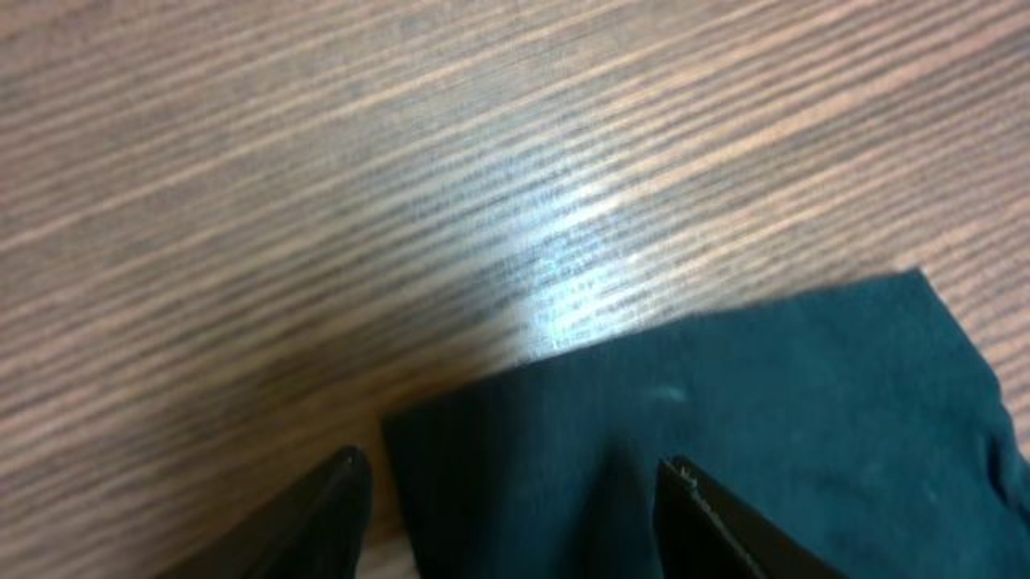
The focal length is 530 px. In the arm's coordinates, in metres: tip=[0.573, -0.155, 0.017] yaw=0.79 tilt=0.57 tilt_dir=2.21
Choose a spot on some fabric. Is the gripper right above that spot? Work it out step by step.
Fabric: pixel (821, 393)
Where the gripper would land: (503, 455)
Gap right in the image ≈ 0.074 m
Gap up in the image ≈ 0.014 m
Image right, in the arm's axes = (cos(yaw), sin(yaw)) = (cos(0.79), sin(0.79)) = (0.704, 0.710)
Image up, in the arm's axes = (-sin(yaw), cos(yaw)) = (-0.710, 0.704)
Move = gap right × image right + gap up × image up = 0.074 × (0.704, 0.710) + 0.014 × (-0.710, 0.704) = (0.042, 0.062) m
Goal = tip + move = (0.573, -0.155) + (0.042, 0.062) = (0.615, -0.093) m
Length of the move = √(0.042² + 0.062²) = 0.075 m
Lined up (within 0.02 m)? 0.075 ≥ 0.02, so no
